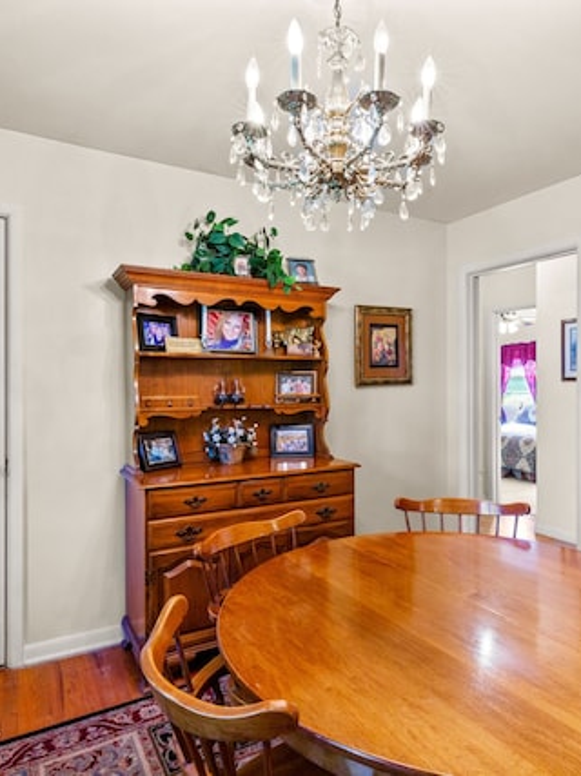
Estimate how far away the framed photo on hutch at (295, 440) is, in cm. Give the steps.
Endpoints: (270, 440), (314, 440)
Physical size ≈ 25.9 cm
Size in pixels = 314 − 270 = 44 px
Focal length ≈ 540 px
Distance = focal length × physical size / size in pixels = 540 × 25.9 / 44 = 317.9 cm
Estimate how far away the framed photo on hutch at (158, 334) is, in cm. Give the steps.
Endpoints: (137, 331), (176, 331)
Physical size ≈ 20.0 cm
Size in pixels = 176 − 137 = 39 px
Distance = focal length × physical size / size in pixels = 540 × 20.0 / 39 = 276.9 cm
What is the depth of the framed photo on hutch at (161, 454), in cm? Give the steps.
Endpoints: (137, 452), (179, 452)
Physical size ≈ 21.3 cm
Size in pixels = 179 − 137 = 42 px
Distance = focal length × physical size / size in pixels = 540 × 21.3 / 42 = 273.9 cm
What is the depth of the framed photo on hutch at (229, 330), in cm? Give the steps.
Endpoints: (200, 331), (257, 330)
Physical size ≈ 30.9 cm
Size in pixels = √((257 − 200)² + (331 − 330)²) = 57 px
Distance = focal length × physical size / size in pixels = 540 × 30.9 / 57 = 292.7 cm
